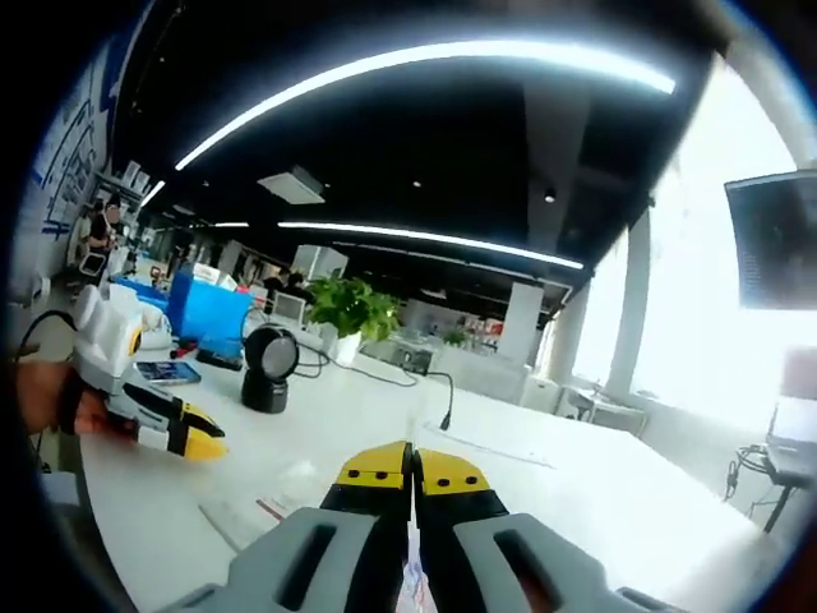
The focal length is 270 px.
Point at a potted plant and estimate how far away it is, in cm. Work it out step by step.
Position in the image: (355, 312)
Edges: (326, 277), (369, 339)
Apparent size = √((369 - 326)² + (339 - 277)²) = 75 px
True size ≈ 26.8 cm
Distance from the camera = focal length · true size / apparent size = 270 · 26.8 / 75 = 96.5 cm
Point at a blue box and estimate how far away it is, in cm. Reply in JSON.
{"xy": [202, 309], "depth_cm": 50.3}
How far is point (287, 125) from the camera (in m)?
2.285
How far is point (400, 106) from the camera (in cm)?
190.0
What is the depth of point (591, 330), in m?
3.153
